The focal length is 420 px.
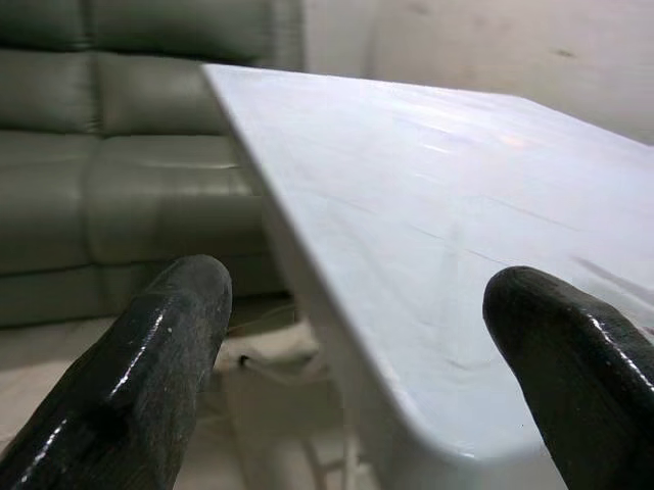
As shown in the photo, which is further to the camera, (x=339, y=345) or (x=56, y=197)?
(x=56, y=197)

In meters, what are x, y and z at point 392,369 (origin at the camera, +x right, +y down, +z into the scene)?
(0.026, 0.052, 0.170)

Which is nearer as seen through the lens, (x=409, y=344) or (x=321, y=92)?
(x=409, y=344)

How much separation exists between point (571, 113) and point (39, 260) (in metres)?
1.25

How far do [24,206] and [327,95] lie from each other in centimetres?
64.4

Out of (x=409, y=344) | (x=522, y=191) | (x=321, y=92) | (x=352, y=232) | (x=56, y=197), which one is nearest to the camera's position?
(x=409, y=344)

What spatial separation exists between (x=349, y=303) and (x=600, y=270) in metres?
0.19

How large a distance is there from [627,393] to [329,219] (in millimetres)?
232

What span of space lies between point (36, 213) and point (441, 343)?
0.91 metres

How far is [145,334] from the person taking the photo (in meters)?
0.07

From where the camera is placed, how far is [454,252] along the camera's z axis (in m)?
0.27

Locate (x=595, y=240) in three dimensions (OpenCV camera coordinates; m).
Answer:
(0.206, -0.001, 0.321)

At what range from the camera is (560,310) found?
0.08m

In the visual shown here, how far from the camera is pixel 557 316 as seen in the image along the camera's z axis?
2.99 inches

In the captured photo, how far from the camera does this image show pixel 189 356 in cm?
7.5

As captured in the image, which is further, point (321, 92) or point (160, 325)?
point (321, 92)

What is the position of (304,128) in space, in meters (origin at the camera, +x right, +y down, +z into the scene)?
(-0.030, -0.133, 0.482)

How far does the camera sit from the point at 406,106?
0.68 m

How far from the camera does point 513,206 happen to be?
360mm

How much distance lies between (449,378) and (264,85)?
591 mm

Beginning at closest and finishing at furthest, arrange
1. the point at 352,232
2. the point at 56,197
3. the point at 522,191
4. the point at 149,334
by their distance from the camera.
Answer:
the point at 149,334 < the point at 352,232 < the point at 522,191 < the point at 56,197

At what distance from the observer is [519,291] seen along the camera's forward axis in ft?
0.29

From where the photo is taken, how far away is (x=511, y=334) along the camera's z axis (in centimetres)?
9.2
